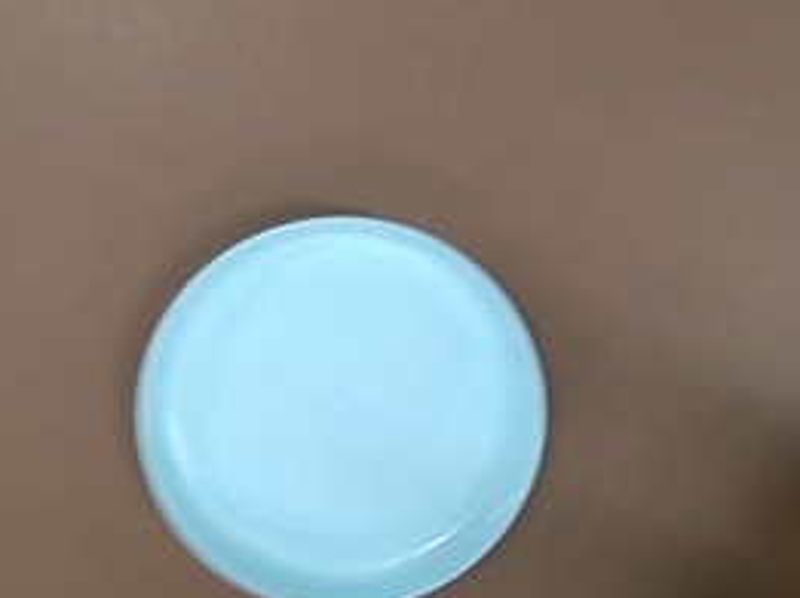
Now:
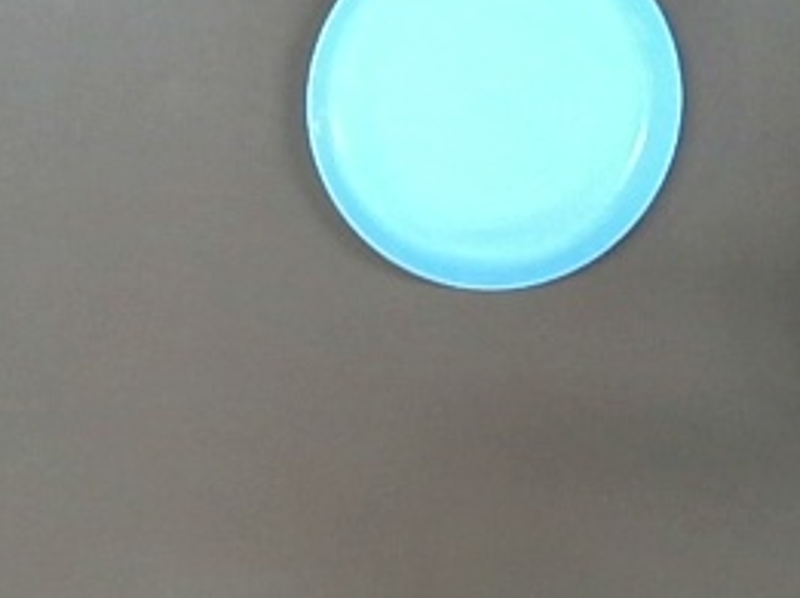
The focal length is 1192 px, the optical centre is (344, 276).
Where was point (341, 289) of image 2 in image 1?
[123, 534]
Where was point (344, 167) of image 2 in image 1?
[170, 415]
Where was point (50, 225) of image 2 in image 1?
out of view
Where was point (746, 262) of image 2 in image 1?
out of view
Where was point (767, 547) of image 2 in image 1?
out of view
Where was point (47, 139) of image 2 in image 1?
out of view
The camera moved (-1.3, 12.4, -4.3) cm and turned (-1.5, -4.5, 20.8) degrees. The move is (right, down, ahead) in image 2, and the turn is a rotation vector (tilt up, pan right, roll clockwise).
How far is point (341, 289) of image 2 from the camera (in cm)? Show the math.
Match in image 1: (123, 534)
Lens distortion: small
Corrected for the turn = (123, 534) rotated by (1.5, 4.5, -20.8) degrees = (316, 544)
Shift in y = 544 − 289 = 255 px
Pixels from centre = 544 − 276 = 268 px
Depth = (focal length × move down − pixels from centre × move ahead) / shift = (1192 × 12.4 − 268 × (-4.3)) / 255 = (14780.8 − (-1152.4)) / 255 = 15933.2 / 255 = 62.5 cm
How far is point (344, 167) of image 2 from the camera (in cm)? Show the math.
Match in image 1: (170, 415)
Lens distortion: small
Corrected for the turn = (170, 415) rotated by (1.5, 4.5, -20.8) degrees = (317, 419)
Shift in y = 419 − 167 = 252 px
Pixels from centre = 419 − 276 = 143 px
Depth = (focal length × move down − pixels from centre × move ahead) / shift = (1192 × 12.4 − 143 × (-4.3)) / 252 = (14780.8 − (-614.9)) / 252 = 15395.7 / 252 = 61.1 cm
